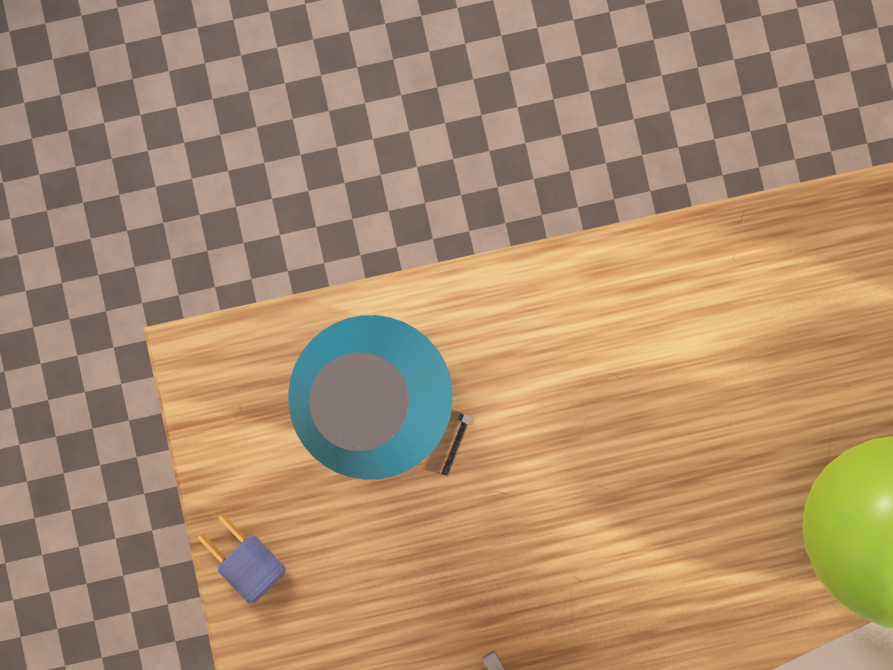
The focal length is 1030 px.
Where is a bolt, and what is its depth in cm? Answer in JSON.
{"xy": [457, 442], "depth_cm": 46.6}
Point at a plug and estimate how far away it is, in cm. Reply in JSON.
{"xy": [247, 564], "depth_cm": 45.2}
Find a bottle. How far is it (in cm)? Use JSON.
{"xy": [370, 397], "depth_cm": 31.4}
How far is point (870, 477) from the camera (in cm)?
41.2
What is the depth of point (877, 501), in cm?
40.6
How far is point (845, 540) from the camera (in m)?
0.41
